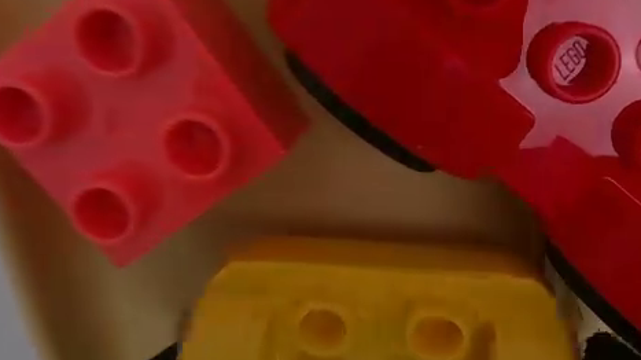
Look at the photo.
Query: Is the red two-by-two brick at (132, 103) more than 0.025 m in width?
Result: yes
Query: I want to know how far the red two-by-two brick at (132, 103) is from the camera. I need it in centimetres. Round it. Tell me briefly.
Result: The distance from the camera to the red two-by-two brick at (132, 103) is 7 cm.
